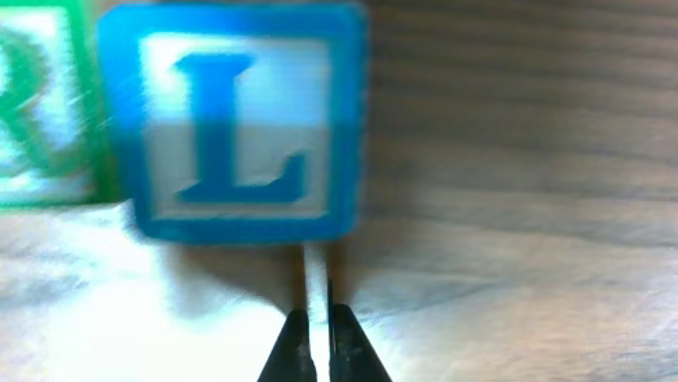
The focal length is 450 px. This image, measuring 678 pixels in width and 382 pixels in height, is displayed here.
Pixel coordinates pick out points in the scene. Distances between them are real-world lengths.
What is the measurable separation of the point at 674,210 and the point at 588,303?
0.028 meters

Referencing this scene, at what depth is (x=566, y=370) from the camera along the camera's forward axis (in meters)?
0.117

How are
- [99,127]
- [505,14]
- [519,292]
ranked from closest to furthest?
[99,127], [505,14], [519,292]

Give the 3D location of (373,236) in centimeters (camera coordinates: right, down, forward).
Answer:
(0.7, 1.0, 9.7)

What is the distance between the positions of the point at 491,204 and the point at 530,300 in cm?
2.8

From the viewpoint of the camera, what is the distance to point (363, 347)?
0.245 ft

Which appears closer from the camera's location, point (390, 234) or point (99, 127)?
point (99, 127)

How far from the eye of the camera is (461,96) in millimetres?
88

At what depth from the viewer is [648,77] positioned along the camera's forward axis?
91mm

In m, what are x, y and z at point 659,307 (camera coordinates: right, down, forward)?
(0.077, 0.028, 0.113)

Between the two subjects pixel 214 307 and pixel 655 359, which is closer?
pixel 214 307

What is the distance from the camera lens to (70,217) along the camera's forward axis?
3.44 inches

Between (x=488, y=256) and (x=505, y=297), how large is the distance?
12 mm

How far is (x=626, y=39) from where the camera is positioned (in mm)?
88

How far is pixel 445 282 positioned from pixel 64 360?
88mm

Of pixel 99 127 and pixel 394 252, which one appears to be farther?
pixel 394 252

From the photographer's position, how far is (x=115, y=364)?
3.96 inches

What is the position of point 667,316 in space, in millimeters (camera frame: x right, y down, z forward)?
(79, 30, 114)

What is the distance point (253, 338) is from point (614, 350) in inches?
3.53

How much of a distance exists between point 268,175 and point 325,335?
0.033m

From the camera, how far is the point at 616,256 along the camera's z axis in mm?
106

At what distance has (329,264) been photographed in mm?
98

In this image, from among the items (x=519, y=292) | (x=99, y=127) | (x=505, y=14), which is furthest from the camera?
(x=519, y=292)
